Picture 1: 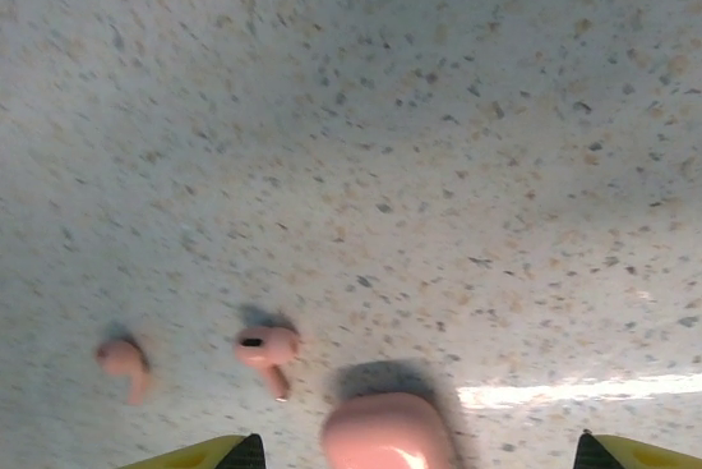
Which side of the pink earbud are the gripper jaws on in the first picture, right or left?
right
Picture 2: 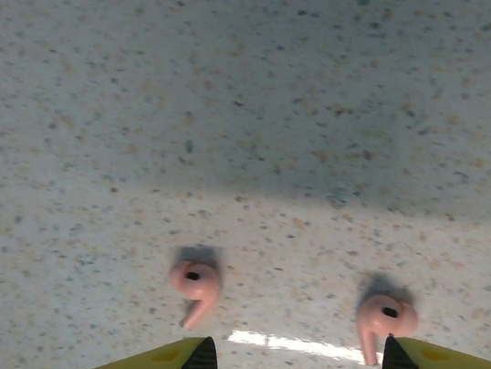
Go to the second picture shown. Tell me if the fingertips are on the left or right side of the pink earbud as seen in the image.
left
